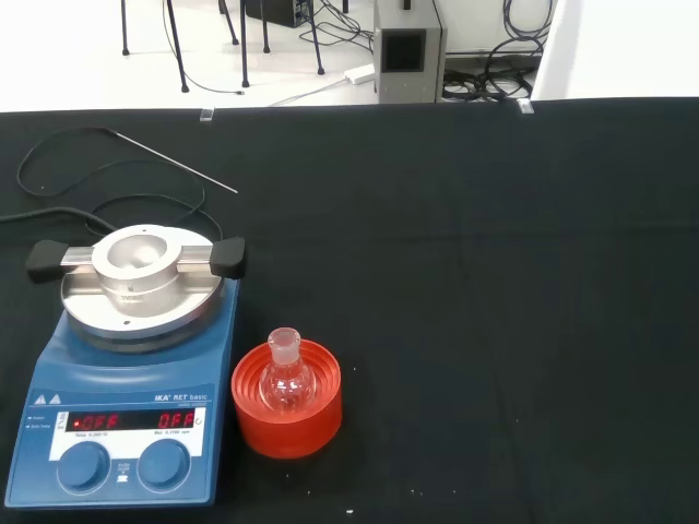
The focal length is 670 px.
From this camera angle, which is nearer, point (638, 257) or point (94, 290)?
point (94, 290)

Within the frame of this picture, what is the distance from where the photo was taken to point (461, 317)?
0.699 meters

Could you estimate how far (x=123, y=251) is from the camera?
23.66 inches

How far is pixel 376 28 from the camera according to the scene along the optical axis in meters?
2.327

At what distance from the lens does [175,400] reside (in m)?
0.550

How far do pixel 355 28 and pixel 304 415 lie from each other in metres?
2.756

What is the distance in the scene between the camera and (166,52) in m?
2.822

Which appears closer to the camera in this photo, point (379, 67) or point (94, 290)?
point (94, 290)

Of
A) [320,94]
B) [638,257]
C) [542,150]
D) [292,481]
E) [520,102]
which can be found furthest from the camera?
[320,94]

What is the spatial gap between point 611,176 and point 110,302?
66.0 cm

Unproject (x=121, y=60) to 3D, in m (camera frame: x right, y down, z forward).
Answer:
(-0.949, -0.835, 2.767)

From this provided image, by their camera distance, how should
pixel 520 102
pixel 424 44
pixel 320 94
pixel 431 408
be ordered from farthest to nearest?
pixel 320 94 > pixel 424 44 > pixel 520 102 > pixel 431 408

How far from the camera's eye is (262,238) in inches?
31.41

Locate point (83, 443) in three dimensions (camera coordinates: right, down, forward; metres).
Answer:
(-0.207, 0.140, 0.519)

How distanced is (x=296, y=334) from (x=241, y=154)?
0.461m

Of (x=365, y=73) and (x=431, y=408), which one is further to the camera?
(x=365, y=73)

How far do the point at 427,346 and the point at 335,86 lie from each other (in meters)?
2.118

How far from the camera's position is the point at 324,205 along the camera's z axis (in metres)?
0.850

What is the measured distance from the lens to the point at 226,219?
0.826m

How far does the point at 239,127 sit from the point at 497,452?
2.081ft

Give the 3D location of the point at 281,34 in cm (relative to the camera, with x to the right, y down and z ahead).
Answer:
(-31.9, -102.7, 300.5)

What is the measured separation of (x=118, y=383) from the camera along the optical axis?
555 millimetres

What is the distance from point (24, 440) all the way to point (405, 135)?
655 mm
